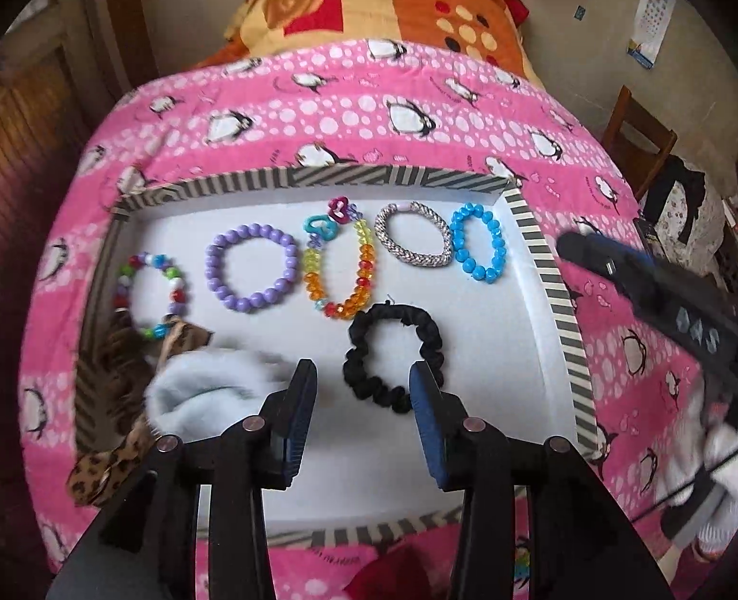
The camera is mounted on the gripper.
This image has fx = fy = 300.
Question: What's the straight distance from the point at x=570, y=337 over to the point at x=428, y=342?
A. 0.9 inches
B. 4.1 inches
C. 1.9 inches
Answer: B.

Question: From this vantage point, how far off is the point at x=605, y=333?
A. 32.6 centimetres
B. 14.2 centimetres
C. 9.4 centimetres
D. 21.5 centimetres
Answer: D.

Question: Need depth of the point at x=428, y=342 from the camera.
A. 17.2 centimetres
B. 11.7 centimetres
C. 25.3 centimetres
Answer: A.

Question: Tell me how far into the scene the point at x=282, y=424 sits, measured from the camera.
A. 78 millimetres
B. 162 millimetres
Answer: A.

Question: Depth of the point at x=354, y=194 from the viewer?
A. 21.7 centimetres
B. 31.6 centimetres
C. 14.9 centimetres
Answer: A.

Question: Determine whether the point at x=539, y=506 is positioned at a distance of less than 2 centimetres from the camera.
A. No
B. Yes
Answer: A.

